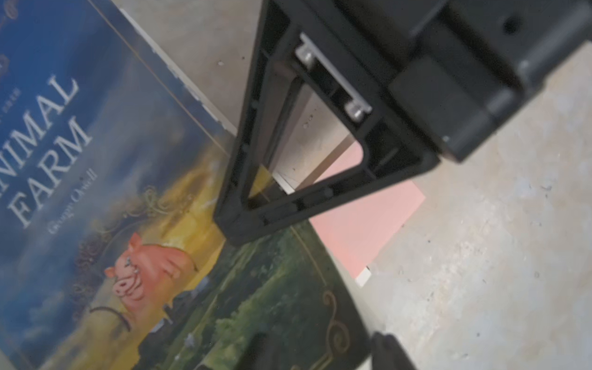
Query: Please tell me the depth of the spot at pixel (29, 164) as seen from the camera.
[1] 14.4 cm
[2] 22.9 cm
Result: 1
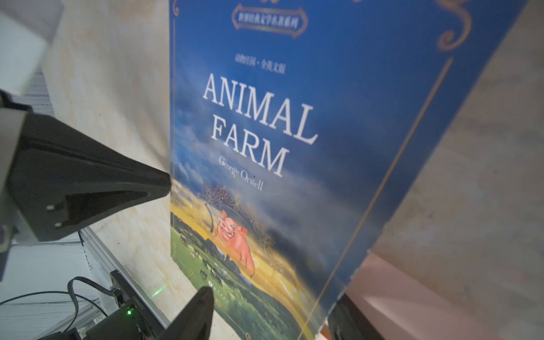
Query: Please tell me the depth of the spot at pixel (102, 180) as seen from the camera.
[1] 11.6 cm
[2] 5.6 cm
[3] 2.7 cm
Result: 1
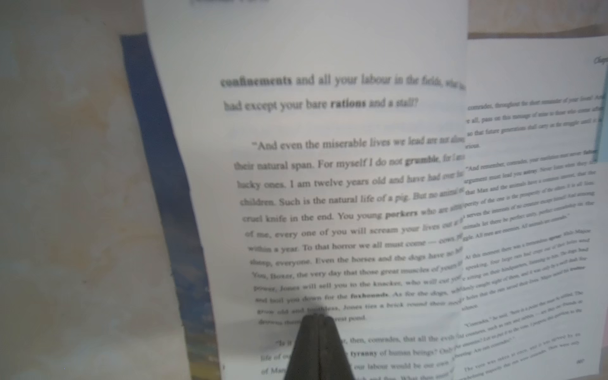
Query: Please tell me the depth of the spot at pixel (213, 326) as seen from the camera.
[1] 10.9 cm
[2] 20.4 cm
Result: 1
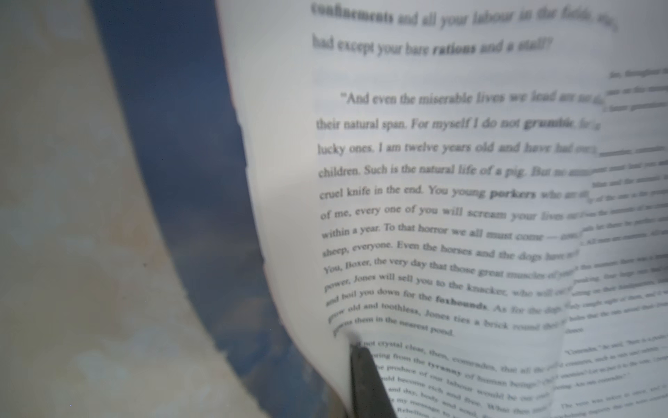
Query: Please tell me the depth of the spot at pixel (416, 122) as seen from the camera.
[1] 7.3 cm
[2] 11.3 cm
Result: 1
